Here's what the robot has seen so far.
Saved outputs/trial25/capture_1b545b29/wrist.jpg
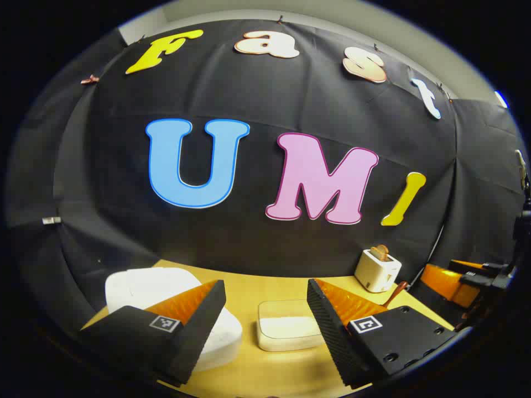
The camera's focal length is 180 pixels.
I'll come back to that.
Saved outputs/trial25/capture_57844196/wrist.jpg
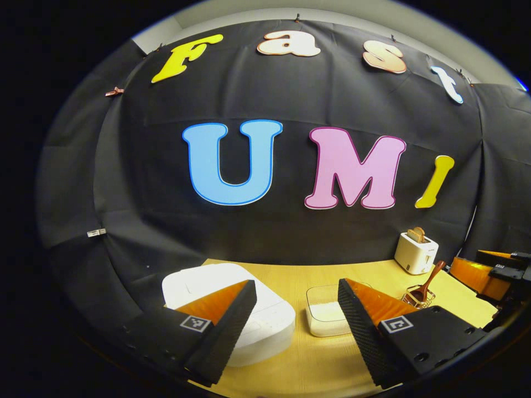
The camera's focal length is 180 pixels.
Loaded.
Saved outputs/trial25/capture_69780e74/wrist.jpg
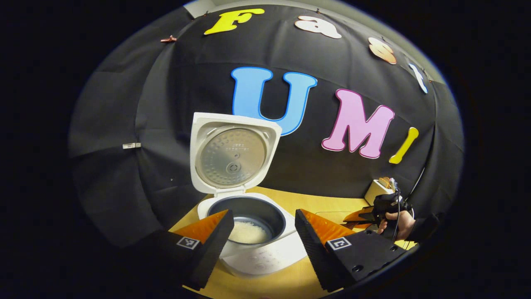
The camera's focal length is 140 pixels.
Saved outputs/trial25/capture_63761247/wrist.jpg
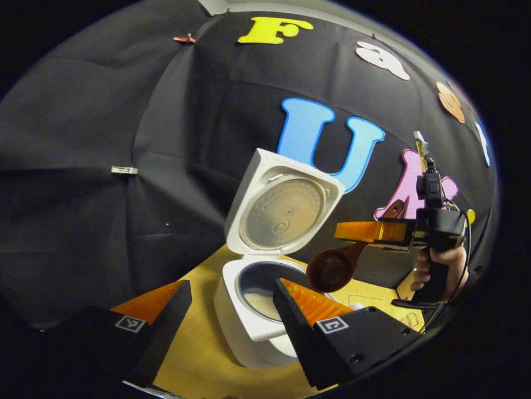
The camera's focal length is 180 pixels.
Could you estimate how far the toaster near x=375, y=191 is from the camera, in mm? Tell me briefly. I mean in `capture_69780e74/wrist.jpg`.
583 mm.
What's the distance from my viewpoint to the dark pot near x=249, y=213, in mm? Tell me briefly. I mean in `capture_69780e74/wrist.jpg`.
That's 405 mm.
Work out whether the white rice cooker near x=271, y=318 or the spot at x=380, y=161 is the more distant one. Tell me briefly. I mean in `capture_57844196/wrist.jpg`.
the spot at x=380, y=161
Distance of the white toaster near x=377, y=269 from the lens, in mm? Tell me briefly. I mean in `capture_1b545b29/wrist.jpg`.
It's 551 mm away.
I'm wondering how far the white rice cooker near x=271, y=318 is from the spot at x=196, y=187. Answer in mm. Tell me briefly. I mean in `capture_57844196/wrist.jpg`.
The distance is about 515 mm.
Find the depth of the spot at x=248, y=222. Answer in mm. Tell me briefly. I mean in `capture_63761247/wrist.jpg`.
I'd estimate 337 mm.
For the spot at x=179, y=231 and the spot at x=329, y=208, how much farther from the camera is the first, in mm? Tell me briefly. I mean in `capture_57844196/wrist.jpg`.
101 mm.
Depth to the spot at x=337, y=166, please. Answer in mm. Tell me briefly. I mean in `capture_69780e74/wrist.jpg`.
The depth is 585 mm.
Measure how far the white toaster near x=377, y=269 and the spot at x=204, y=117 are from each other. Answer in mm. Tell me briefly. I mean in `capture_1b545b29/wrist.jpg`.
My estimate is 872 mm.
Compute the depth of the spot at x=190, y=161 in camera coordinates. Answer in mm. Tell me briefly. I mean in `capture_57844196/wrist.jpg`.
573 mm from the camera.
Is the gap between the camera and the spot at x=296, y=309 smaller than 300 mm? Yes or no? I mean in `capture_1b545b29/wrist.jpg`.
no
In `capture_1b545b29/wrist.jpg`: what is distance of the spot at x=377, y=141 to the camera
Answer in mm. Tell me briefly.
Roughly 499 mm.
